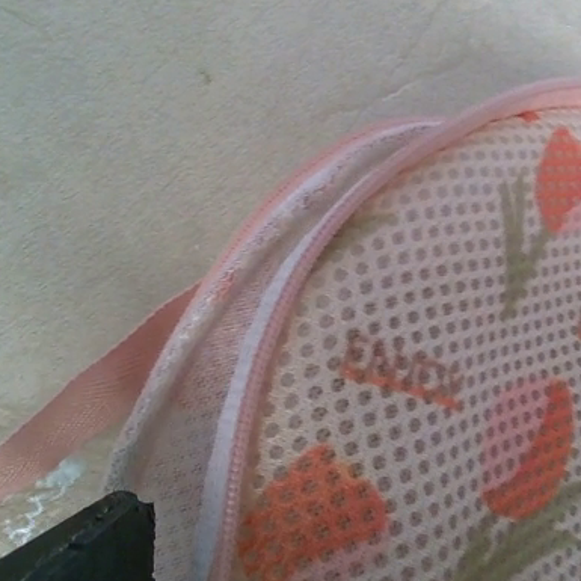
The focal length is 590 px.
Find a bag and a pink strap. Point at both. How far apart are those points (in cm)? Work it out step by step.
Bag: pixel (545, 302), depth ≈ 12.5 cm
Pink strap: pixel (98, 397), depth ≈ 13.8 cm
Difference in the image plane ≈ 10.3 cm
Depth difference = 13.8 - 12.5 = 1.3 cm
Distance = √(difference in the image plane² + depth difference²) = √(10.3² + 1.3²) = 10.4 cm
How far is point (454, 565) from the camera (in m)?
0.109
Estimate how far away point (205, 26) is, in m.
0.160
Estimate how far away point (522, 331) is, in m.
0.122
